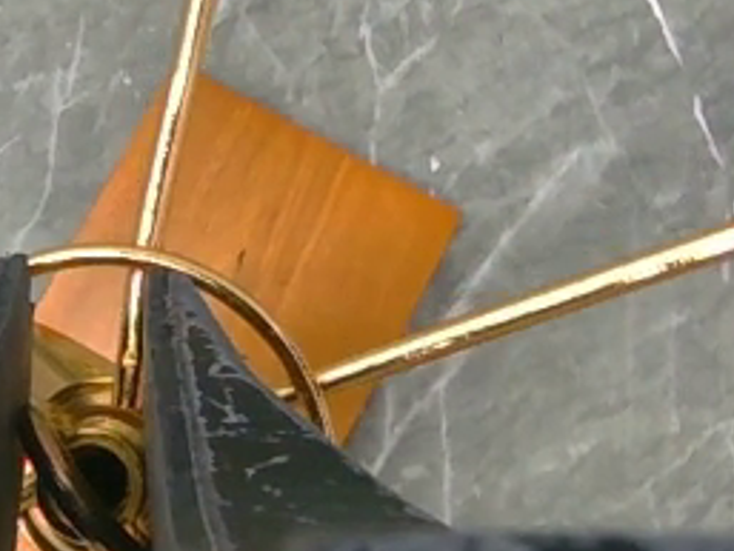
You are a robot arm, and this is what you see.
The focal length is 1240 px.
Looking through the camera, pixel (638, 35) is about 49 cm away.
distance from pixel (412, 141) to pixel (704, 164) is roughly 11 cm
A string stretched from pixel (532, 64) to pixel (421, 483) would measure 16 cm.
The vector from pixel (724, 98) to pixel (287, 235) has a length of 18 cm.
Measured from the camera, pixel (724, 98) is 49 cm away.
From where the picture was taken, pixel (421, 483) is about 47 cm away.
Measured from the camera, pixel (532, 64) is 49 cm away.
